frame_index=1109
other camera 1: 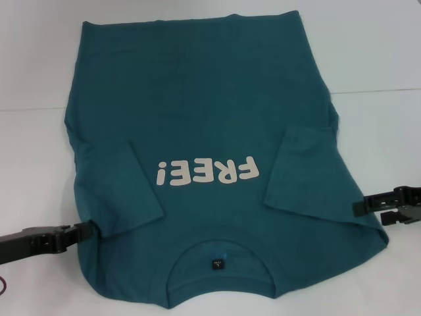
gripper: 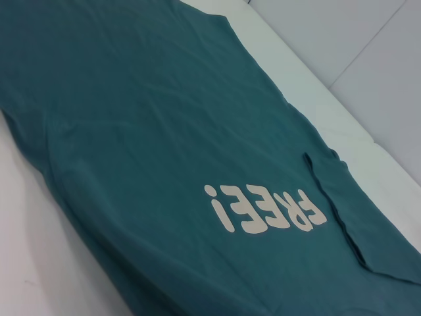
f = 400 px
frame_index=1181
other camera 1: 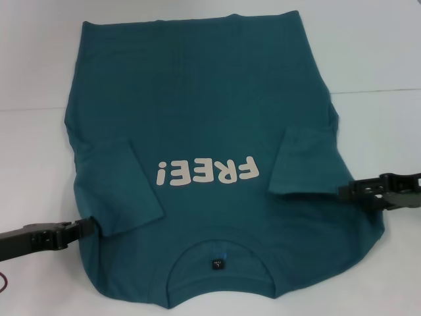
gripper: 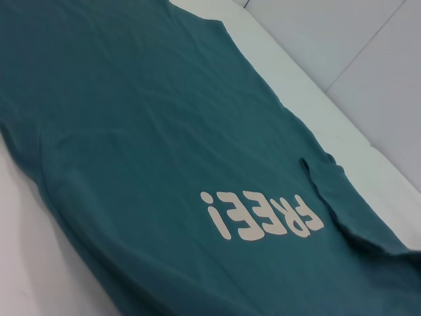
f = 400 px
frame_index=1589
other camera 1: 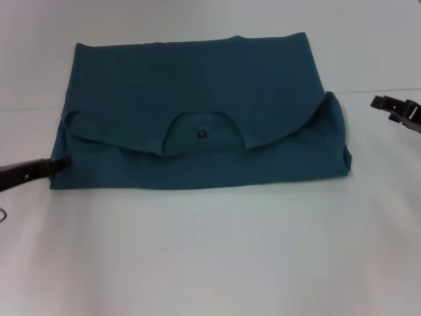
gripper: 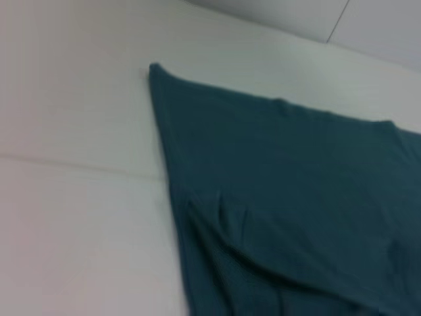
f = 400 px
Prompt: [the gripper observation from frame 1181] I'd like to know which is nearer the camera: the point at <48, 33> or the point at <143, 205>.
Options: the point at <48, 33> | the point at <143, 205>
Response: the point at <143, 205>

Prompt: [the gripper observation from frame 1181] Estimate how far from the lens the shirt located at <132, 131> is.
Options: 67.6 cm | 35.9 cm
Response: 35.9 cm

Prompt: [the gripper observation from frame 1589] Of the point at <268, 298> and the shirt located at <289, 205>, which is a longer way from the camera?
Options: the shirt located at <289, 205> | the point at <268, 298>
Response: the shirt located at <289, 205>

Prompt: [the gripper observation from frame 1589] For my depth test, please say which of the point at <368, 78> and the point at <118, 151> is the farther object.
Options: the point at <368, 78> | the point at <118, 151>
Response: the point at <368, 78>

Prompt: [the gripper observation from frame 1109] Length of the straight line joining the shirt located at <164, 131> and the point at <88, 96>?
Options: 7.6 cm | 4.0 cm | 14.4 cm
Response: 7.6 cm

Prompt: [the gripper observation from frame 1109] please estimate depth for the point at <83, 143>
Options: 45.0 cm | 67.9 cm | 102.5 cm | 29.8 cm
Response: 29.8 cm

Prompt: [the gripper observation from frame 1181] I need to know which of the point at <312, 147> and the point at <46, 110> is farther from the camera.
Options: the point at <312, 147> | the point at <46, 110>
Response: the point at <312, 147>

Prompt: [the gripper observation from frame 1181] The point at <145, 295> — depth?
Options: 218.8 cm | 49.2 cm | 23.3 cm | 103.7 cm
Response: 23.3 cm

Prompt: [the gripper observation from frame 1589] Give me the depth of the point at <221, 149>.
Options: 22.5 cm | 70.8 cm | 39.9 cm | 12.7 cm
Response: 39.9 cm

